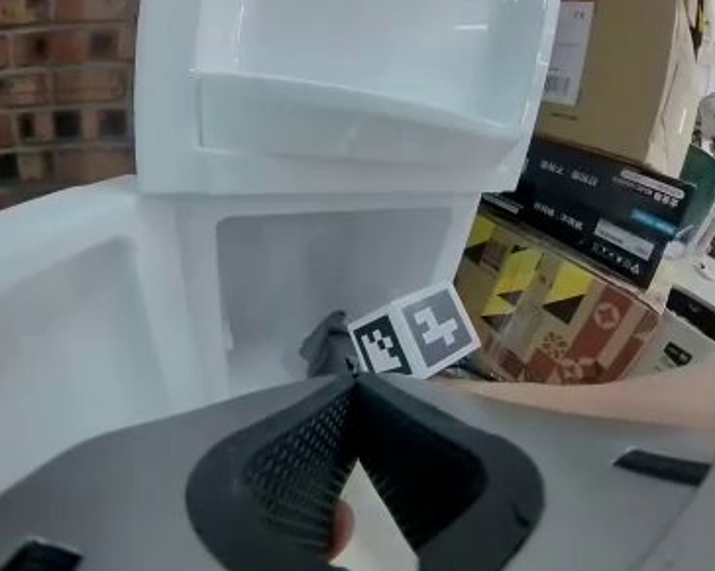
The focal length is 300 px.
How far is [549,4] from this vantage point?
0.15 m

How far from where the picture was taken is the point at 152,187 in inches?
4.50

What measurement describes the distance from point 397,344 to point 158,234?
0.604 feet

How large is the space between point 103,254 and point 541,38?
336 mm

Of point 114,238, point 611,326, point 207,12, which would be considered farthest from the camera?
point 611,326

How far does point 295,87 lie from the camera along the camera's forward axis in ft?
0.33

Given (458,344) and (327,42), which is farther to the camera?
(458,344)

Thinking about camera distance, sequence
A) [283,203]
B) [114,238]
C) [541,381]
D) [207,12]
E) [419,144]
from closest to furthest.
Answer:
[207,12] < [114,238] < [419,144] < [283,203] < [541,381]

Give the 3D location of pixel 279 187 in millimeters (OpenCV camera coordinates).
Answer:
(-39, -48, 139)

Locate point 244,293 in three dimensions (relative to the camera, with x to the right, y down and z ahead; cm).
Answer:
(-14.8, 1.4, 38.2)

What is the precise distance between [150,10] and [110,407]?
9.07 inches

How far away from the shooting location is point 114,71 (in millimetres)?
288

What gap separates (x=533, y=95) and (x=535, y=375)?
42.2 centimetres

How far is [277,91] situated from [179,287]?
130 millimetres

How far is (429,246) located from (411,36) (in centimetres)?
21.3

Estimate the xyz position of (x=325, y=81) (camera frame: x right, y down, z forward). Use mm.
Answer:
(-20, -123, 151)

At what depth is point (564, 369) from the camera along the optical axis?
1.321ft

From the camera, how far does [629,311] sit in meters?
0.31

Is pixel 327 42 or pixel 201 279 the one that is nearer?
pixel 327 42

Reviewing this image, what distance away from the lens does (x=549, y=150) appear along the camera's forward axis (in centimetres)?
39.0

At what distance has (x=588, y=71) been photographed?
0.26m

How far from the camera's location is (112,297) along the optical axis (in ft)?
0.43

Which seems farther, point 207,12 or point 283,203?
point 283,203
